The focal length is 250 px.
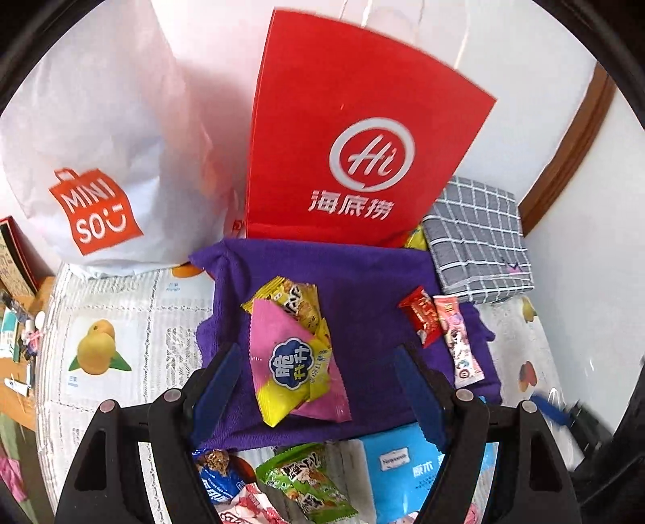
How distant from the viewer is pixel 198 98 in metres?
0.220

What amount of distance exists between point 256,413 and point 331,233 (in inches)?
8.41

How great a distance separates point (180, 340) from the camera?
0.220 metres

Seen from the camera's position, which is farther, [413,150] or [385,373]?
[385,373]

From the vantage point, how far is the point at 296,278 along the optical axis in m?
0.291

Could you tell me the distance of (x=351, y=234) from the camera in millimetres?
302

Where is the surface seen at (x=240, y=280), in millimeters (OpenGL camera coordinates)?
(-83, -1, -255)

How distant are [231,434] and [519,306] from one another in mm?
554

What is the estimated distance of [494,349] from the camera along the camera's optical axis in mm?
318

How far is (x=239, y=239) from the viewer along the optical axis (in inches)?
10.36

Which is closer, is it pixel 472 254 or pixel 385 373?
pixel 385 373

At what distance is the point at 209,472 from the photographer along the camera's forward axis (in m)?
0.146

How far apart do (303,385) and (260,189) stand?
0.181 m

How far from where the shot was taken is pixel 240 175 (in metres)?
0.327

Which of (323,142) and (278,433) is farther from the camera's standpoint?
(323,142)

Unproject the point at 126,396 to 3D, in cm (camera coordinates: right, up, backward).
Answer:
(-18.8, -11.5, -16.9)

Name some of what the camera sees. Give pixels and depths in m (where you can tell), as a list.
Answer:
- purple towel [362, 331]: 0.277 m
- pink-and-yellow packet [295, 362]: 0.180 m
- lace tablecloth [120, 290]
- green snack packet [305, 484]: 0.141 m
- blue-and-brown packet [219, 473]: 0.148 m
- white Miniso bag [92, 161]

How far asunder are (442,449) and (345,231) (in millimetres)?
263
